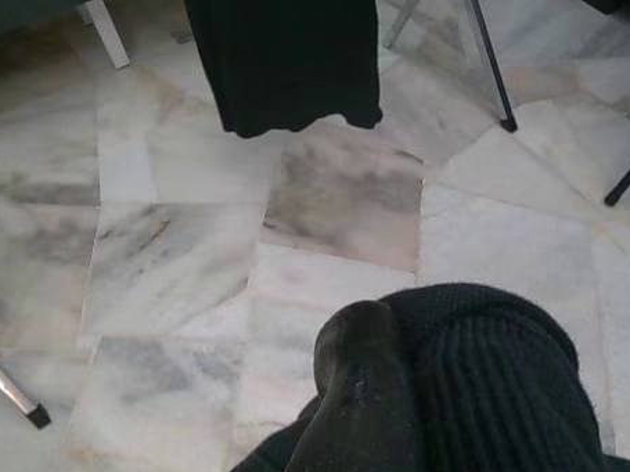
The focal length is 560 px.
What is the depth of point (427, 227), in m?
1.031
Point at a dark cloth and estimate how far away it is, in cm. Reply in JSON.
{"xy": [297, 64], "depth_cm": 86.4}
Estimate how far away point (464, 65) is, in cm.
121.9
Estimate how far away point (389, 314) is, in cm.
8.5
